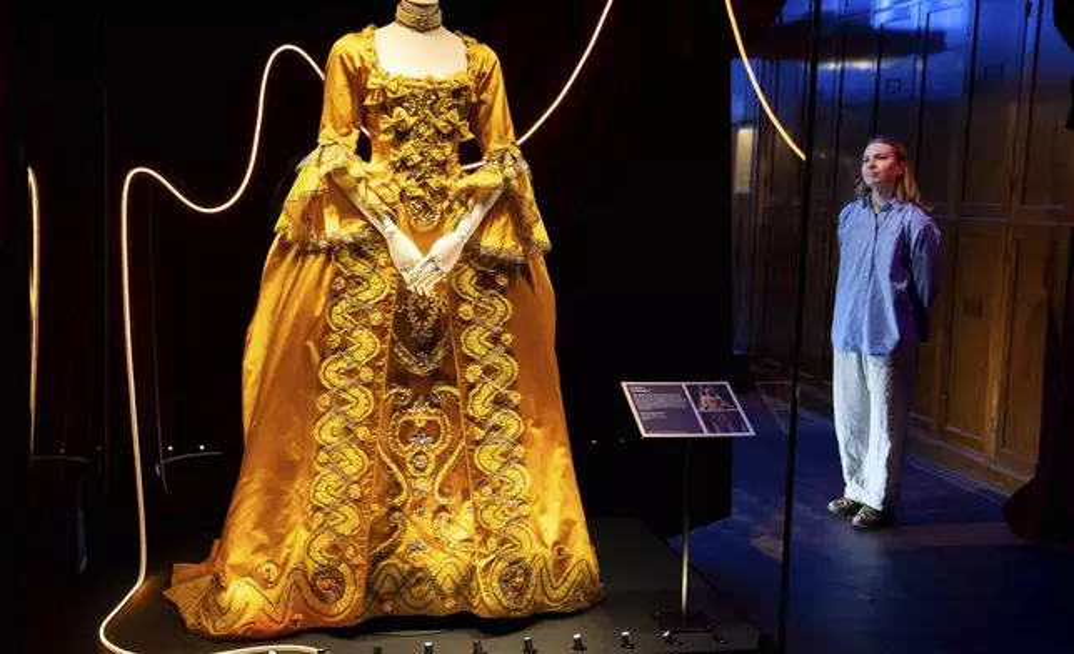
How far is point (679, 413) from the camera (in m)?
2.830
